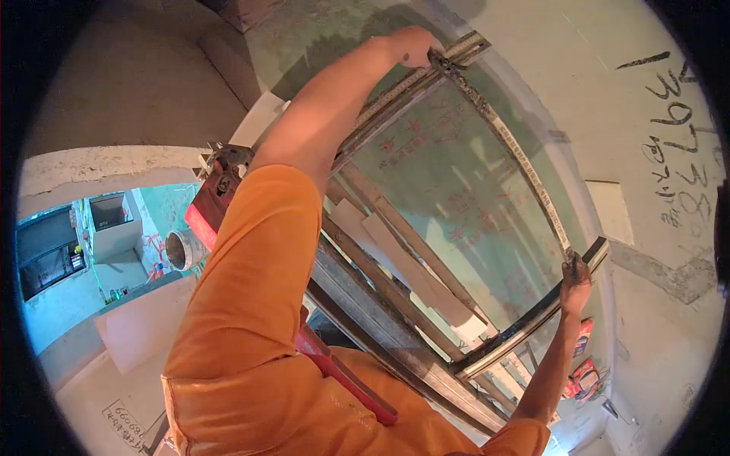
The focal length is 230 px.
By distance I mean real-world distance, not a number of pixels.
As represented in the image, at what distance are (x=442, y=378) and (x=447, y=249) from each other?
876mm

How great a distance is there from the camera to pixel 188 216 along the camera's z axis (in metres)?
0.271

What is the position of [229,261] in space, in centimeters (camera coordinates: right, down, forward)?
(-10.7, 1.8, 14.8)

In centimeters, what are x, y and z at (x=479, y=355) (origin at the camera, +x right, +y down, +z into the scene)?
(29.2, 32.8, 54.7)

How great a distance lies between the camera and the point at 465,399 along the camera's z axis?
563 millimetres

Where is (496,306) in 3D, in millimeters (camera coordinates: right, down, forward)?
(826, 465, 1386)

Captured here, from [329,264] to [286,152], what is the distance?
341 millimetres

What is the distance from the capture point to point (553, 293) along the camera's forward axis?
1.599 feet

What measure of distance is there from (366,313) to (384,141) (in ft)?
3.277

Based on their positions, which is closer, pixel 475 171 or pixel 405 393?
pixel 405 393

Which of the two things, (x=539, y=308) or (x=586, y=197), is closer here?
(x=539, y=308)

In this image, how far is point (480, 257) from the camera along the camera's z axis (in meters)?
1.312

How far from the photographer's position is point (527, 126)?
1.127 m

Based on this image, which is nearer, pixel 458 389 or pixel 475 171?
pixel 458 389

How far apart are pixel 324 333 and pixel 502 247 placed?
3.795ft

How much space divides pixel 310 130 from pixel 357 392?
351 mm

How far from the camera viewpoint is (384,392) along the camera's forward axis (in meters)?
0.383

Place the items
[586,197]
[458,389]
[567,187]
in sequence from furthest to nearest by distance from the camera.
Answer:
[567,187] → [586,197] → [458,389]

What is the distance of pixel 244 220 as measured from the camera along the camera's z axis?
0.541 ft

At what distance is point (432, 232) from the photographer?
130.5 centimetres

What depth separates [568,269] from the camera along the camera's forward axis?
416 millimetres

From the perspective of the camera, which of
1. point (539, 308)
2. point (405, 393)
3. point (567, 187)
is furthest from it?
point (567, 187)

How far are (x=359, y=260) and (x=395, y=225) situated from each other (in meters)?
0.115
